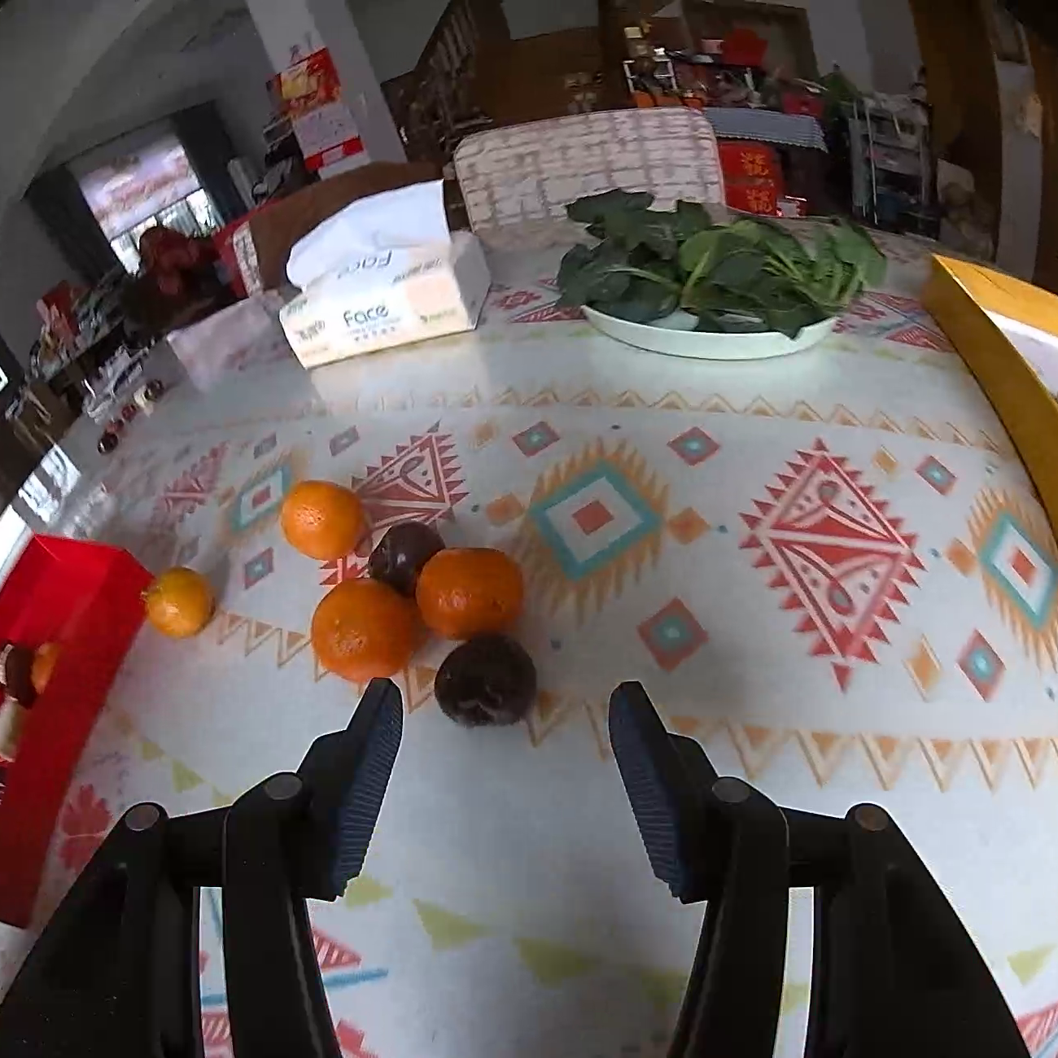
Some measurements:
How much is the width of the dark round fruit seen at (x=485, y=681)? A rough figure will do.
3 cm
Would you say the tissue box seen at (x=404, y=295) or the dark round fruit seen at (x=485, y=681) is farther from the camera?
The tissue box
